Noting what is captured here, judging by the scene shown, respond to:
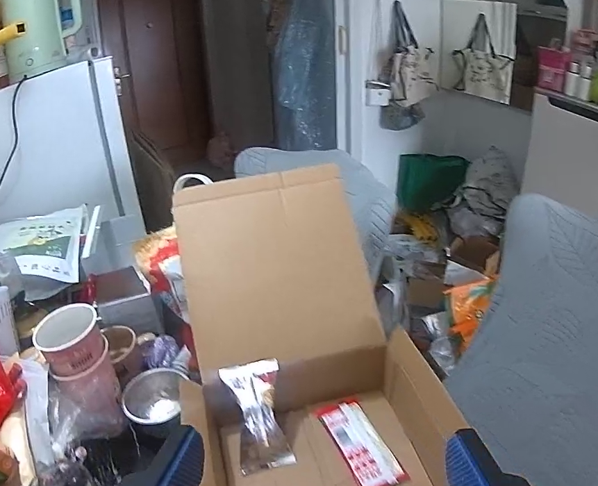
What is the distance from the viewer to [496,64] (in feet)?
7.032

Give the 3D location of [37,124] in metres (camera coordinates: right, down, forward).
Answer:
(-0.573, -0.287, 0.796)

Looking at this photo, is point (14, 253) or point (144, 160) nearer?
point (14, 253)

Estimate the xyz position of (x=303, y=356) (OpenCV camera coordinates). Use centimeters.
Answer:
(0.4, 13.2, 48.6)

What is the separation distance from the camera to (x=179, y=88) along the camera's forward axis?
355.4 centimetres

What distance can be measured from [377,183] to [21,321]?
606 mm

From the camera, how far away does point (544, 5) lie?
1667 mm

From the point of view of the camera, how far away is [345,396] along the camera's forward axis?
53.1 cm

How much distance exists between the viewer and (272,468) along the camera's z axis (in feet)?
1.454

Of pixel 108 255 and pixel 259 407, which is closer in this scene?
pixel 259 407

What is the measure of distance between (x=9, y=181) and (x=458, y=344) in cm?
145.8

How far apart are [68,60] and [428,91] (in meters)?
1.742

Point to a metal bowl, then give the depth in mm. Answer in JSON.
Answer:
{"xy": [153, 401], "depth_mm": 527}

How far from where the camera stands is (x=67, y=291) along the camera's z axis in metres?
0.636

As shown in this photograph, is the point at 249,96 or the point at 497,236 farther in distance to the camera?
the point at 249,96

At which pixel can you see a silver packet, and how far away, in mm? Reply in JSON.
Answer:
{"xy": [256, 416], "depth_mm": 435}

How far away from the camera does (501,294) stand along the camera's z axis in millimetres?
692

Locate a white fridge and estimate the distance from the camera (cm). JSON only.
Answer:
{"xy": [23, 155], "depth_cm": 80.3}

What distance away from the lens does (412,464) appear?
1.425 ft

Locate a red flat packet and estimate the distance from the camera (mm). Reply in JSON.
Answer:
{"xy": [363, 456], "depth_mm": 440}

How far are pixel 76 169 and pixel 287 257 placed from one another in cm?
65.1
